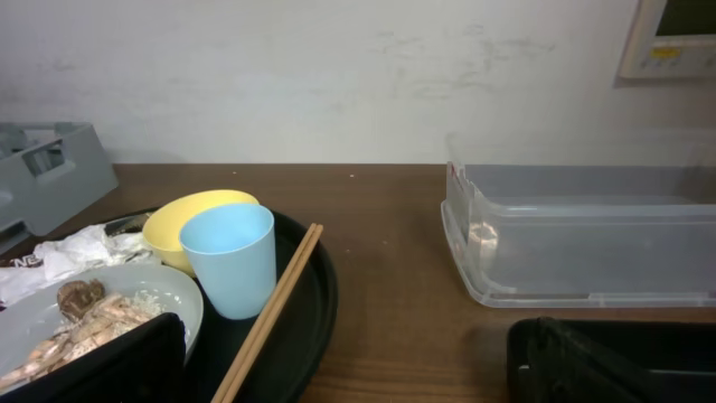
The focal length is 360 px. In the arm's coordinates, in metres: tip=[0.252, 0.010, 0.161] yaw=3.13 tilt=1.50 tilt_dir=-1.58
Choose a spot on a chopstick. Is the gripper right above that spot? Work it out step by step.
Chopstick: at (252, 341)
Spot straight below the gripper: below the image
Error right in the image ≈ -0.088 m
Error up in the image ≈ 0.130 m
Image right, in the arm's axes = (cos(yaw), sin(yaw)) = (cos(3.13), sin(3.13)) = (-1.000, 0.012)
Image up, in the arm's axes = (-sin(yaw), cos(yaw)) = (-0.012, -1.000)
Move = error right × image right + error up × image up = -0.088 × (-1.000, 0.012) + 0.130 × (-0.012, -1.000) = (0.086, -0.131) m
Goal = tip + move = (0.252, 0.010) + (0.086, -0.131) = (0.338, -0.121) m
Length of the move = √(0.086² + (-0.131)²) = 0.157 m
Lined up (within 0.02 m)? 0.157 ≥ 0.02, so no
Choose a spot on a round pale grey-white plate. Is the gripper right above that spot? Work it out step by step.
Round pale grey-white plate: at (30, 320)
Spot straight below the gripper: below the image
Error right in the image ≈ -0.296 m
Error up in the image ≈ 0.162 m
Image right, in the arm's axes = (cos(yaw), sin(yaw)) = (cos(3.13), sin(3.13)) = (-1.000, 0.012)
Image up, in the arm's axes = (-sin(yaw), cos(yaw)) = (-0.012, -1.000)
Move = error right × image right + error up × image up = -0.296 × (-1.000, 0.012) + 0.162 × (-0.012, -1.000) = (0.294, -0.166) m
Goal = tip + move = (0.252, 0.010) + (0.294, -0.166) = (0.546, -0.156) m
Length of the move = √(0.294² + (-0.166)²) = 0.338 m
Lined up (within 0.02 m)? 0.338 ≥ 0.02, so no
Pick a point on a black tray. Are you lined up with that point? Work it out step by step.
Black tray: at (669, 347)
Spot straight below the gripper: below the image
Error right in the image ≈ 0.218 m
Error up in the image ≈ 0.111 m
Image right, in the arm's axes = (cos(yaw), sin(yaw)) = (cos(3.13), sin(3.13)) = (-1.000, 0.012)
Image up, in the arm's axes = (-sin(yaw), cos(yaw)) = (-0.012, -1.000)
Move = error right × image right + error up × image up = 0.218 × (-1.000, 0.012) + 0.111 × (-0.012, -1.000) = (-0.219, -0.108) m
Goal = tip + move = (0.252, 0.010) + (-0.219, -0.108) = (0.033, -0.098) m
Length of the move = √((-0.219)² + (-0.108)²) = 0.244 m
Lined up (within 0.02 m)? 0.244 ≥ 0.02, so no
